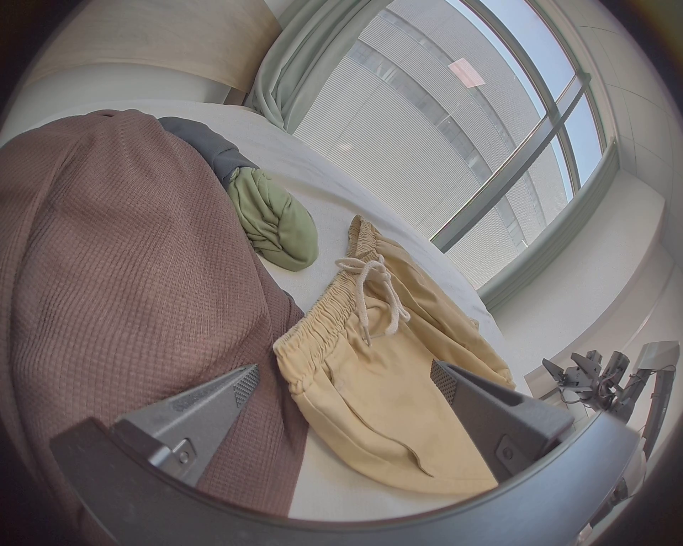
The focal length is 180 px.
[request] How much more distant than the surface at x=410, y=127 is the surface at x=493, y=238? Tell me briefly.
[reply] 36.3 centimeters behind.
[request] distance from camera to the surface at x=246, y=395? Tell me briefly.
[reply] Close to 7.1 centimeters.
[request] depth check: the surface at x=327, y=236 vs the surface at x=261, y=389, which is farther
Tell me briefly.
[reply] That's the surface at x=327, y=236.
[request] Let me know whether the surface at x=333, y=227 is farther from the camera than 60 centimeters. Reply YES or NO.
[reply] NO.
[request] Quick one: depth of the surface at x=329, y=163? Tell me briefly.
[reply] The surface at x=329, y=163 sits about 82.2 centimeters away.
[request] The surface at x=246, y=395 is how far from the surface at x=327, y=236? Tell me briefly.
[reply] Somewhere around 22.7 centimeters.
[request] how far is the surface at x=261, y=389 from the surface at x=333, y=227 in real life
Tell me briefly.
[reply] approx 26.1 centimeters
